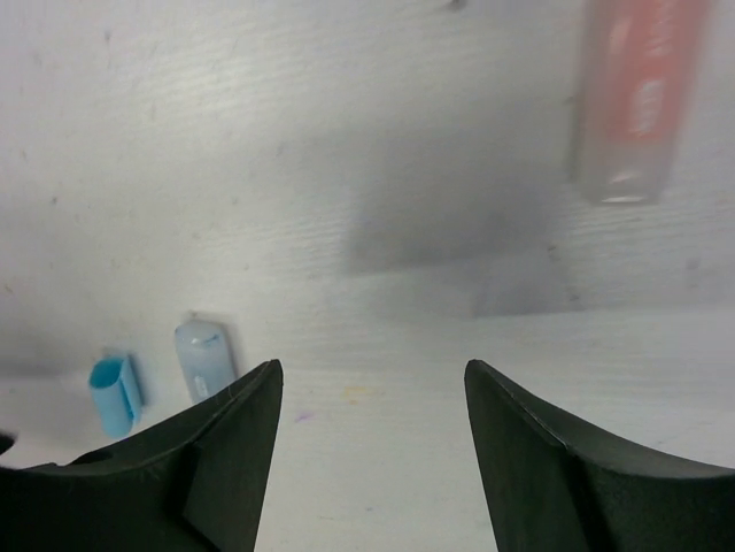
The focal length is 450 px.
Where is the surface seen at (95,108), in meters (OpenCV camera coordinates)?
(-0.102, -0.063, 0.162)

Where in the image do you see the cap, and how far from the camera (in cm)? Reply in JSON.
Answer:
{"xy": [116, 395], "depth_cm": 22.0}

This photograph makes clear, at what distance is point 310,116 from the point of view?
0.14m

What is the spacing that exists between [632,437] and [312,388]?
13.5cm

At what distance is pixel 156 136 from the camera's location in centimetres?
16.2

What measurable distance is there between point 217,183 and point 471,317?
106 millimetres

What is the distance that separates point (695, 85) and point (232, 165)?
0.14m

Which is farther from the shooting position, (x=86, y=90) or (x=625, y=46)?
(x=86, y=90)

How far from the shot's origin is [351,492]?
0.24 metres

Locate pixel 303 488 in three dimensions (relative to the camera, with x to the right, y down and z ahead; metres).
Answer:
(-0.040, 0.113, 0.249)

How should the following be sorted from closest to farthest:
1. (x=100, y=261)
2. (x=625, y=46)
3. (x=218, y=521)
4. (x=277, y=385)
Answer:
1. (x=218, y=521)
2. (x=625, y=46)
3. (x=277, y=385)
4. (x=100, y=261)

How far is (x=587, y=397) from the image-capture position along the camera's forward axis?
174 mm

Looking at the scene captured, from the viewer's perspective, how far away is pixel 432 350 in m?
0.18

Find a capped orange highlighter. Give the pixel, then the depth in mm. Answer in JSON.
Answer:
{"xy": [637, 97], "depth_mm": 121}

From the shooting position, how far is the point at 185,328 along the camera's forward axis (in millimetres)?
205

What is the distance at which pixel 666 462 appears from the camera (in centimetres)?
7.1

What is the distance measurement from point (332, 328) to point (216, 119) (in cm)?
9.0

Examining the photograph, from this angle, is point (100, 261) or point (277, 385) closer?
point (277, 385)

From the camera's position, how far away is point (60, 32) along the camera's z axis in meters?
0.15
